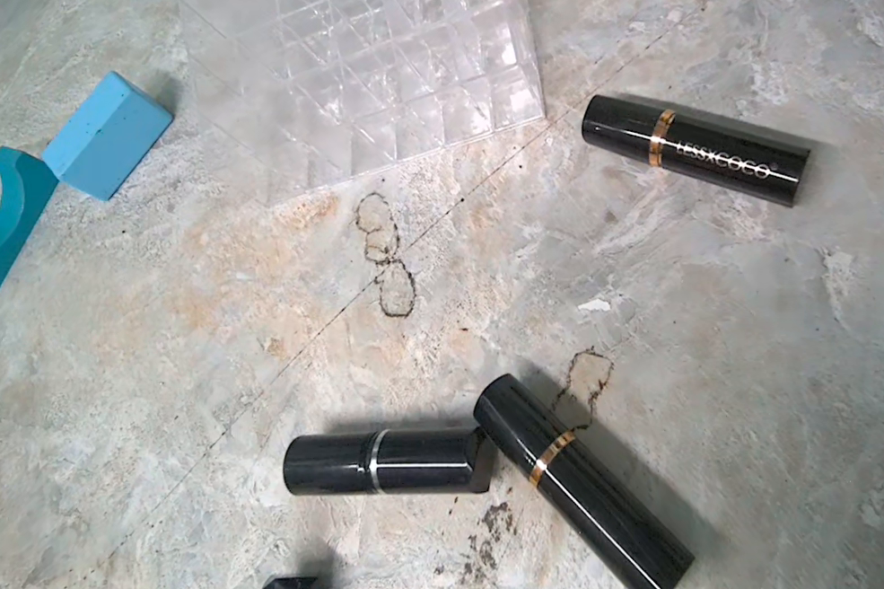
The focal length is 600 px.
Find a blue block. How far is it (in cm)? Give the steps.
Pixel: (116, 127)
Edge pixels: (68, 184), (143, 93)
Apparent size = √((143 - 68)² + (184 - 93)²) = 118 px
True size ≈ 5.7 cm
Depth = focal length × true size / apparent size = 600 × 5.7 / 118 = 29.0 cm
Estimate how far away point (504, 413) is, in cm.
19.2
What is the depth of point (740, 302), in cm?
19.0
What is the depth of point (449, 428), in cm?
20.6
